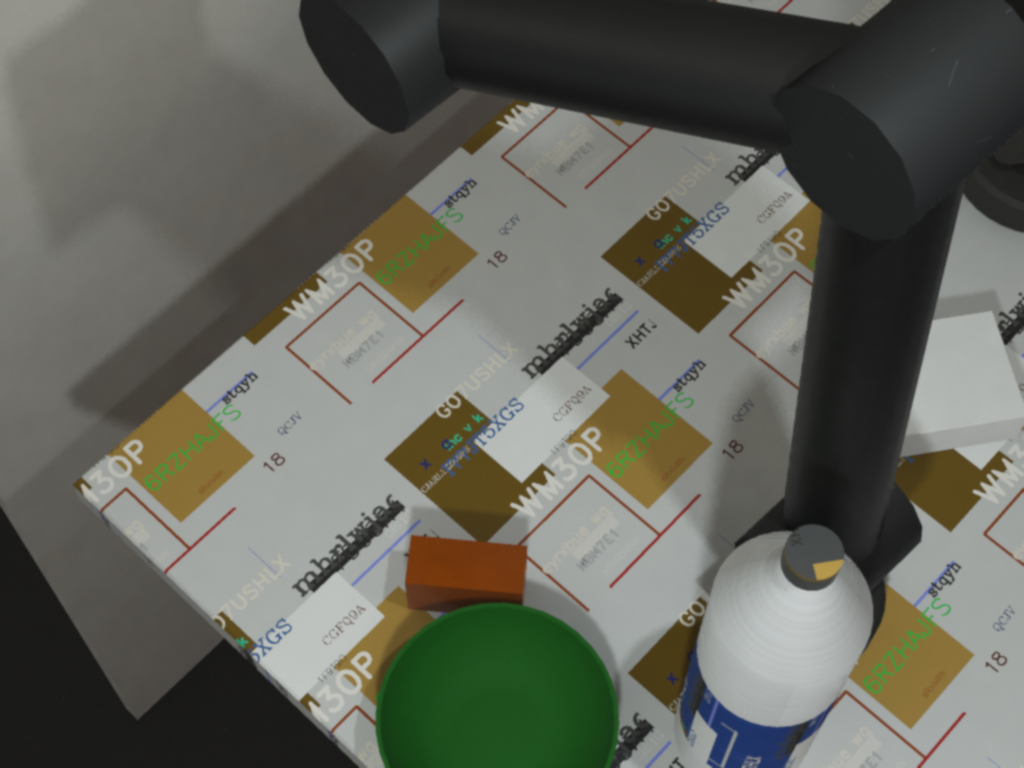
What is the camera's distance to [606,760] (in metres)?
1.127

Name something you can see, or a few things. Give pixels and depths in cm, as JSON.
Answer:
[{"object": "bottle", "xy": [772, 651], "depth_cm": 94.5}, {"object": "block", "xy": [463, 573], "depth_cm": 117.8}]

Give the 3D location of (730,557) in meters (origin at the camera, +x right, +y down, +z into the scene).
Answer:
(0.120, 0.095, 0.984)

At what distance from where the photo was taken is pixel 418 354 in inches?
51.52

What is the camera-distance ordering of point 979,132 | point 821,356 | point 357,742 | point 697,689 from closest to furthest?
point 979,132, point 821,356, point 697,689, point 357,742

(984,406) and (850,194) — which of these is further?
(984,406)

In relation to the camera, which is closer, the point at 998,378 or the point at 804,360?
the point at 804,360

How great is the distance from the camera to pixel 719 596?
970 mm

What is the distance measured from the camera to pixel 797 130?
76.3 cm

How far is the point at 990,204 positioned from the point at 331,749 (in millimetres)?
1112

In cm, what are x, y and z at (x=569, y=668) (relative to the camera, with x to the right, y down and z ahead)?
(3.8, 18.6, 117.7)

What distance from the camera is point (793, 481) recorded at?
3.392 feet

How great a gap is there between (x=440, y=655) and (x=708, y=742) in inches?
7.52

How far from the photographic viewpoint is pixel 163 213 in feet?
4.782

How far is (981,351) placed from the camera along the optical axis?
50.00 inches

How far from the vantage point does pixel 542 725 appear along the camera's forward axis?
1178 mm

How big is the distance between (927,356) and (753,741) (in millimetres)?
348

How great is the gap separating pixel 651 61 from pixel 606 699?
0.501m
